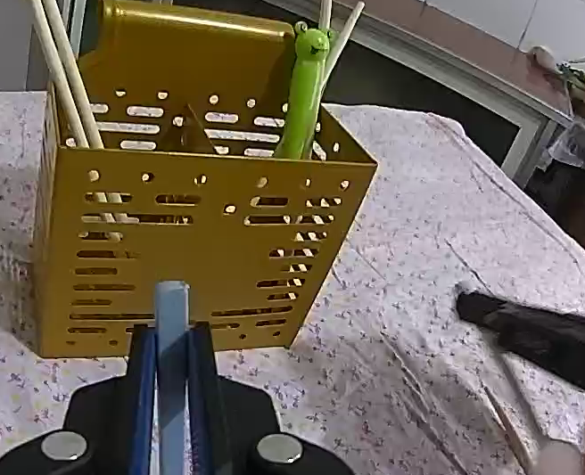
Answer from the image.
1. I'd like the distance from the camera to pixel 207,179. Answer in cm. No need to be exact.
23 cm
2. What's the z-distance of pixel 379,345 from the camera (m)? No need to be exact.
0.36 m
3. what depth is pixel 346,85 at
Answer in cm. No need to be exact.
129 cm
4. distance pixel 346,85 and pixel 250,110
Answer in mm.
1032 mm
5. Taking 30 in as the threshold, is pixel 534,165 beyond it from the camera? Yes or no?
Yes
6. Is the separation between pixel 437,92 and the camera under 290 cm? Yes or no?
Yes
